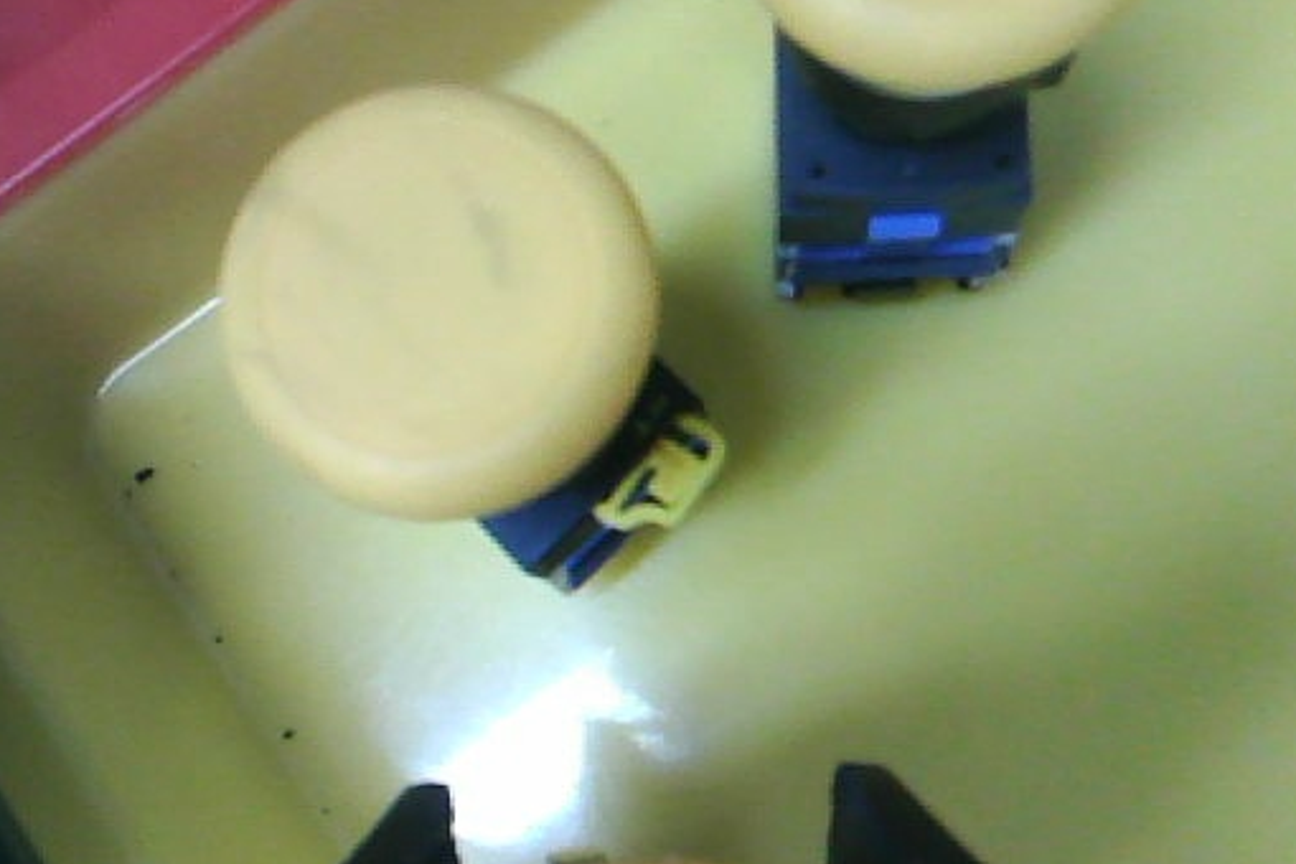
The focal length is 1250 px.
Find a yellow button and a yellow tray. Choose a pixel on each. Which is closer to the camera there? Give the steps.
Yellow button: at (443, 288), depth ~ 10.7 cm
Yellow tray: at (1081, 542), depth ~ 16.9 cm
Depths: 10.7 < 16.9
Closer to the camera: yellow button
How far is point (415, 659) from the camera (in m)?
0.180
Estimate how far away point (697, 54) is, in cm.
18.4
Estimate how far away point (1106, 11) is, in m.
0.105
